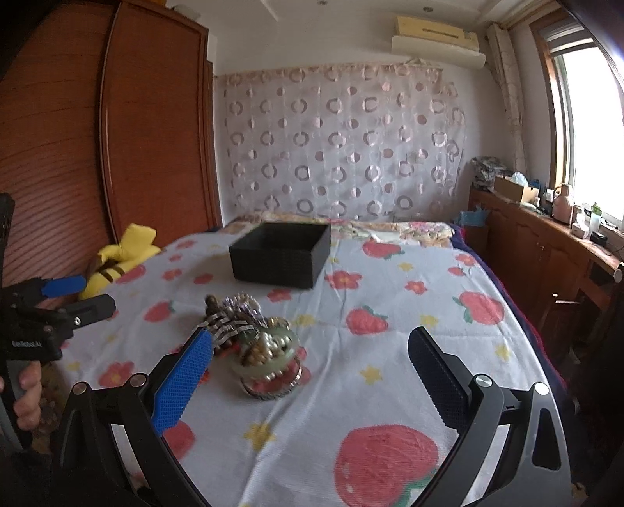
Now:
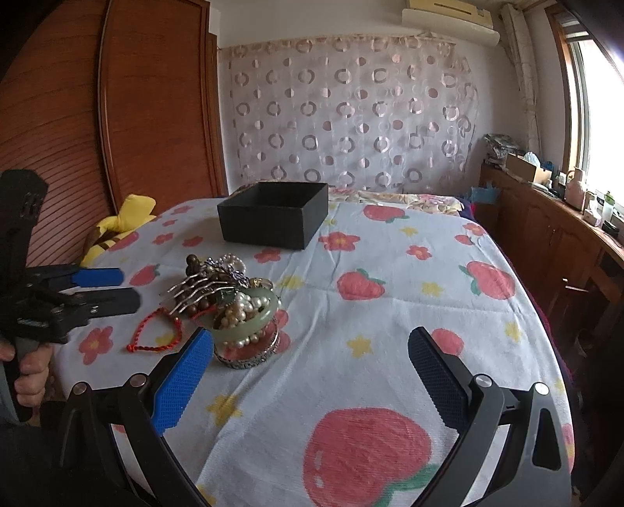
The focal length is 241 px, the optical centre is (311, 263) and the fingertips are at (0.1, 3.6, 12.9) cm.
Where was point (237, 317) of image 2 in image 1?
[264, 355]
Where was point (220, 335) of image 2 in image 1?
[247, 371]
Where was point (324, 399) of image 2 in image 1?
[346, 420]
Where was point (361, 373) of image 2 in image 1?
[374, 397]
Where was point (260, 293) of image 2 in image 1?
[280, 332]
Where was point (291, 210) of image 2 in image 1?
[301, 253]
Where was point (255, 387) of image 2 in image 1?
[285, 415]
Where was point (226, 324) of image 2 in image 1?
[253, 361]
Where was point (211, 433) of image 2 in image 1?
[251, 457]
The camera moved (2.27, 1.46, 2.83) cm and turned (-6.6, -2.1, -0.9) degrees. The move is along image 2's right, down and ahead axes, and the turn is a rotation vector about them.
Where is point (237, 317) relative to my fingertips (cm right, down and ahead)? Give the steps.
In image 1: (264, 355)
Lens distortion: small
Without the rotation = (264, 355) rotated by (6.6, 2.1, 0.9) degrees = (273, 323)
Disparity in x = 273 - 237 = 36 px
Pixels from centre = 273 - 311 = -38 px
Depth = (focal length · move right - pixels from centre · move ahead) / disparity = (241 · 2.27 - (-38) · 2.83) / 36 = (547.07 - (-107.54)) / 36 = 654.61 / 36 = 18.2 cm
Right of the camera ≈ -5.8 cm
Down from the camera ≈ 4.3 cm
Offset = (right, down, depth) - fingertips = (-5.8, 4.3, 18.2) - (0.1, 3.6, 12.9) = (-5.9, 0.7, 5.3) cm
Between the fingers? no
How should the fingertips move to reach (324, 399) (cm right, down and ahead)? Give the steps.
In image 1: (346, 420)
Lens distortion: too large to triangulate
Estimated depth ≈ 14.1 cm
Right of the camera ≈ 0.9 cm
Down from the camera ≈ 9.0 cm
Offset = (right, down, depth) - fingertips = (0.9, 9.0, 14.1) - (0.1, 3.6, 12.9) = (0.8, 5.4, 1.2) cm
Between the fingers? no
